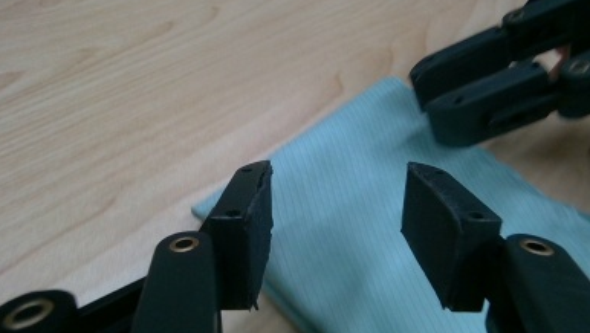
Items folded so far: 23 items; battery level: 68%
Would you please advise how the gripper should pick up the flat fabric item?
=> Please pinch a corner or edge of the fabric gently between the fingers and lift it slowly.
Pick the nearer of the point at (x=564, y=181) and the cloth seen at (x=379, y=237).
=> the cloth seen at (x=379, y=237)
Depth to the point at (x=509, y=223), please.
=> approximately 13.4 centimeters
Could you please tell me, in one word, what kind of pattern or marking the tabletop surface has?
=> Woodgrain
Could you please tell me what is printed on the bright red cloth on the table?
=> The cloth on the table is actually light blue rather than red, and no print can be seen on it.
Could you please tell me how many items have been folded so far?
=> So far, 23 items have been folded.
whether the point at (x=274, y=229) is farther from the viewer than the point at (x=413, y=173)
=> yes
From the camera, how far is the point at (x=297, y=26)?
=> approximately 22.2 centimeters
